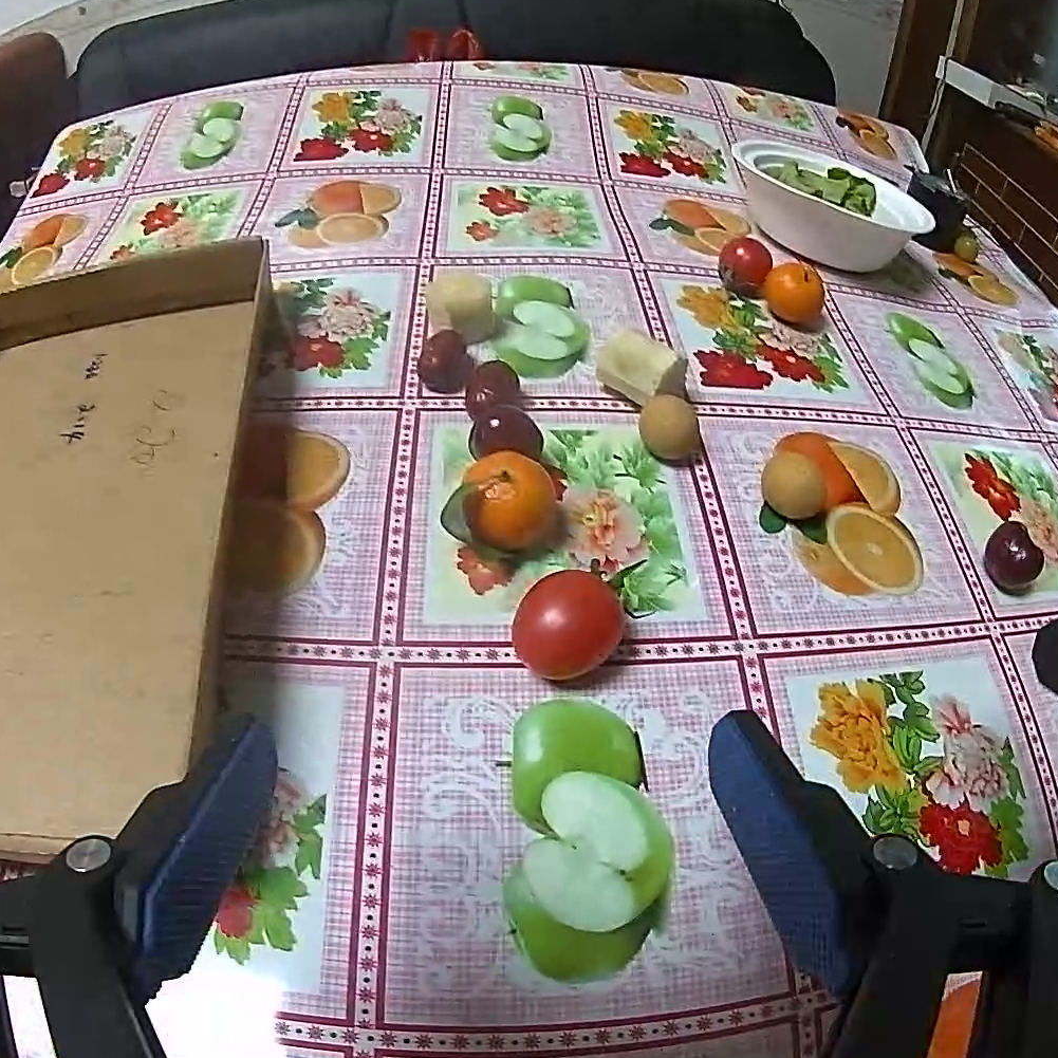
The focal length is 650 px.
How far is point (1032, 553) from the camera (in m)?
0.21
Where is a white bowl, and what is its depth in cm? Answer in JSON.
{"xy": [808, 225], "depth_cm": 33.9}
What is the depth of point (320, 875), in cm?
16.5
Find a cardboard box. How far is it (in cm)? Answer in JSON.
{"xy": [3, 664], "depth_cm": 19.1}
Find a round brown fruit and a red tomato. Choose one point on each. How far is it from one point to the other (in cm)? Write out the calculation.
Round brown fruit: at (502, 425), depth: about 23.9 cm
Red tomato: at (567, 626), depth: about 19.0 cm
Offset across the image: about 7.0 cm
Depth offset = 23.9 - 19.0 = 4.9 cm
Straight-line distance = sqrt(offset across the image^2 + depth offset^2) = sqrt(7.0^2 + 4.9^2) = 8.5 cm
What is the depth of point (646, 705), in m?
0.20
